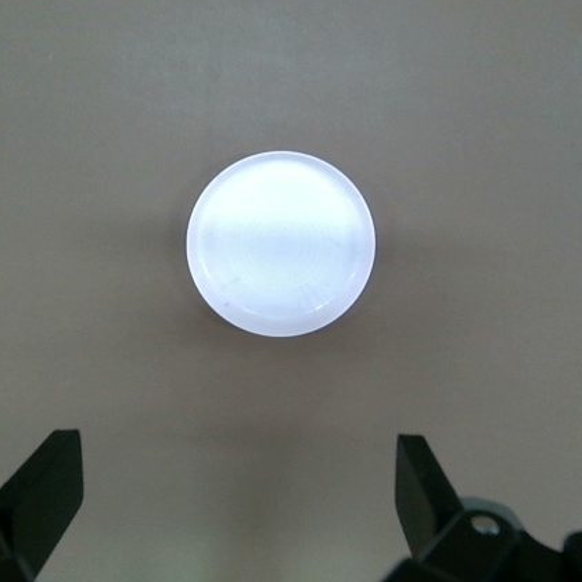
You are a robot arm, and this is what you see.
| the white plate @ <280, 234> span across | 18.3 centimeters |
